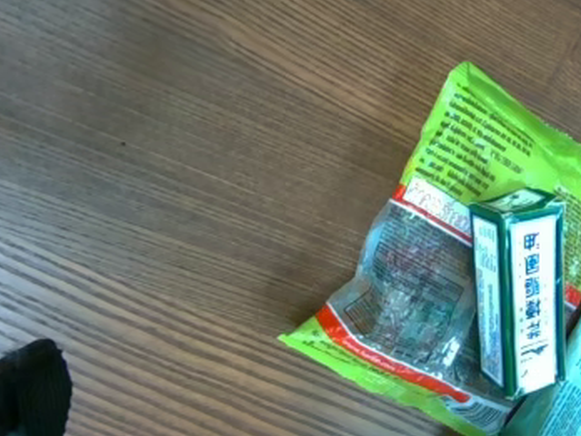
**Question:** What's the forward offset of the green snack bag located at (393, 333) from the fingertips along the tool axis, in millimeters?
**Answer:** 125mm

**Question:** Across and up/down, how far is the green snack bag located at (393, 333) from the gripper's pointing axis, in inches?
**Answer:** right by 1.0in, down by 4.2in

